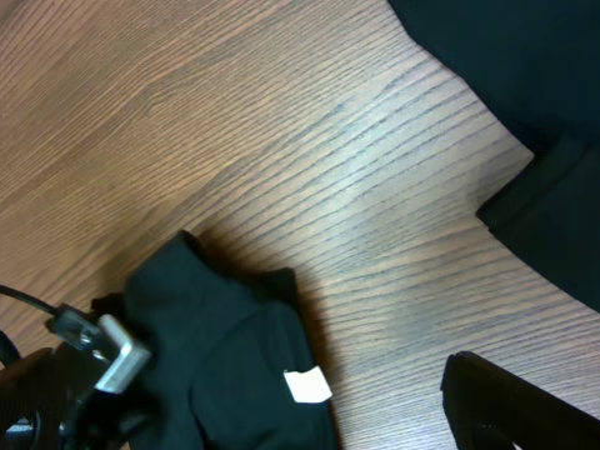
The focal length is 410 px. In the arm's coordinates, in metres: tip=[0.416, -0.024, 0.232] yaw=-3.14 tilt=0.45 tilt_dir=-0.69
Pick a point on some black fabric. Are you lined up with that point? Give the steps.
Black fabric: at (553, 58)
Going straight down, the gripper lands at: (362, 226)
Error right in the image ≈ 0.112 m
Error up in the image ≈ 0.114 m
Image right, in the arm's axes = (cos(yaw), sin(yaw)) = (cos(-3.14), sin(-3.14)) = (-1.000, -0.002)
Image up, in the arm's axes = (-sin(yaw), cos(yaw)) = (0.002, -1.000)
Move = error right × image right + error up × image up = 0.112 × (-1.000, -0.002) + 0.114 × (0.002, -1.000) = (-0.112, -0.114) m
Goal = tip + move = (0.416, -0.024) + (-0.112, -0.114) = (0.304, -0.138) m
Length of the move = √((-0.112)² + (-0.114)²) = 0.160 m
Lined up (within 0.02 m)? 0.160 ≥ 0.02, so no
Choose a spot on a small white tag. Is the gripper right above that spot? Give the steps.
Small white tag: at (309, 386)
Going straight down, the gripper lands at: (362, 226)
Error right in the image ≈ -0.030 m
Error up in the image ≈ -0.123 m
Image right, in the arm's axes = (cos(yaw), sin(yaw)) = (cos(-3.14), sin(-3.14)) = (-1.000, -0.002)
Image up, in the arm's axes = (-sin(yaw), cos(yaw)) = (0.002, -1.000)
Move = error right × image right + error up × image up = -0.030 × (-1.000, -0.002) + (-0.123) × (0.002, -1.000) = (0.030, 0.123) m
Goal = tip + move = (0.416, -0.024) + (0.030, 0.123) = (0.446, 0.099) m
Length of the move = √(0.030² + 0.123²) = 0.127 m
Lined up (within 0.02 m)? 0.127 ≥ 0.02, so no
